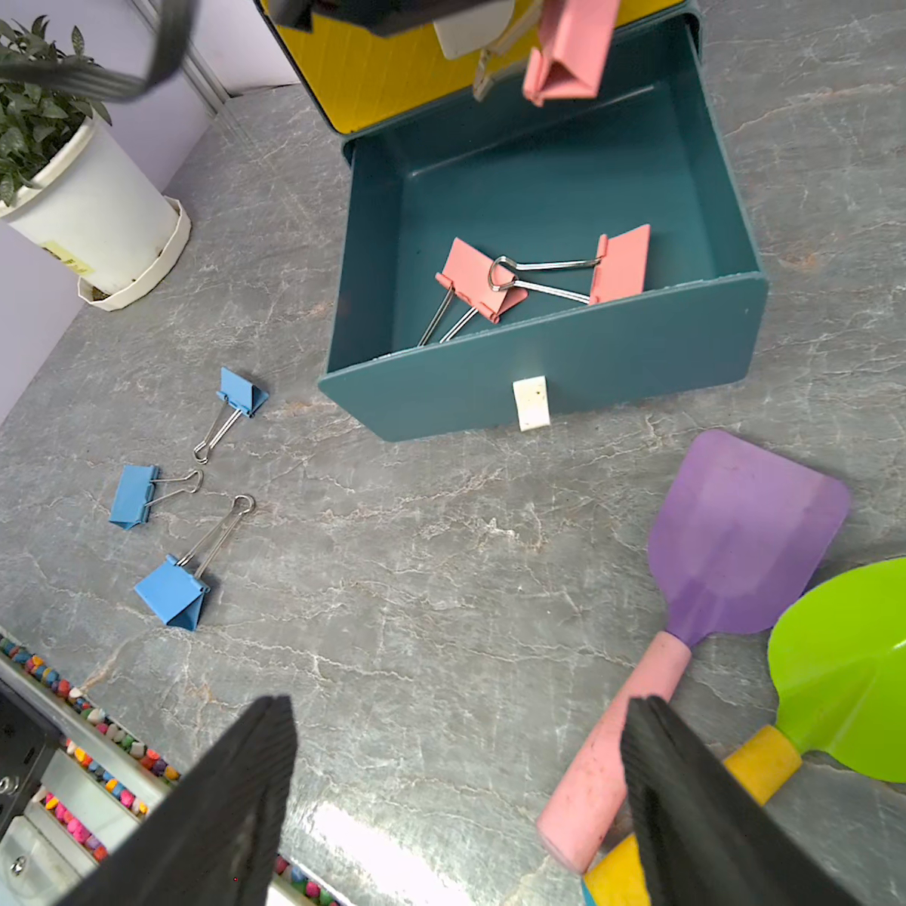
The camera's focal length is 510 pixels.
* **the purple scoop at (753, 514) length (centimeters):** 9.9
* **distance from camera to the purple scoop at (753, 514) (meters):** 0.254
